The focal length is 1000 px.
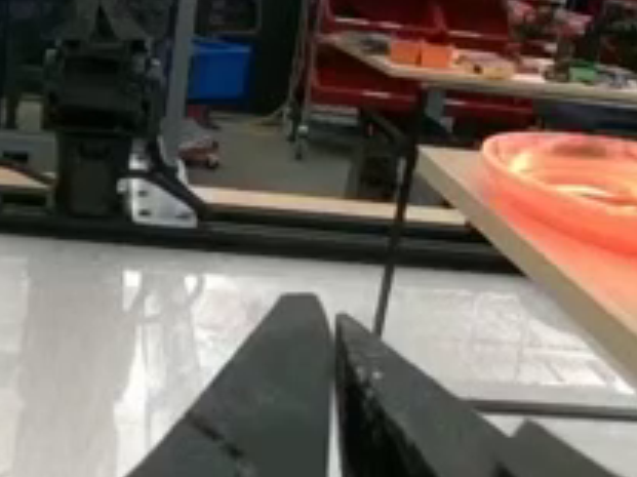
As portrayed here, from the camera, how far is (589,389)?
623mm

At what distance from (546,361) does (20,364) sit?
1.069ft

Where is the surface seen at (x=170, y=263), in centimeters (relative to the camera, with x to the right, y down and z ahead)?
(-10.5, 1.7, 69.8)

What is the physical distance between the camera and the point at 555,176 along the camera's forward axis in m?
0.45

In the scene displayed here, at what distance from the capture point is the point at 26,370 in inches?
20.56

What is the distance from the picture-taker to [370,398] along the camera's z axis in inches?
3.39

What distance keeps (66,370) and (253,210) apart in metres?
0.30

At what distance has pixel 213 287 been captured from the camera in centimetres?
66.9

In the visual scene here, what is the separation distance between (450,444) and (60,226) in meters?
0.67

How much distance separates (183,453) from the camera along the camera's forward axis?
2.78 inches

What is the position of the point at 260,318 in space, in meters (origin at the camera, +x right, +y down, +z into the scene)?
(-0.039, 0.050, 0.639)

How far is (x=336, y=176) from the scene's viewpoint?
150.25 inches

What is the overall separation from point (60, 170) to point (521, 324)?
0.35m

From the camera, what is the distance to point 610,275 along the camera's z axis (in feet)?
1.15

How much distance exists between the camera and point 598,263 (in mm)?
362

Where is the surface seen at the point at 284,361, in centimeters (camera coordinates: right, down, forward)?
(-0.3, 1.1, 8.8)

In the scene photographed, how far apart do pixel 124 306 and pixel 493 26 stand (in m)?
3.60

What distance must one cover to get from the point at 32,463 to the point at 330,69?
3.35 meters
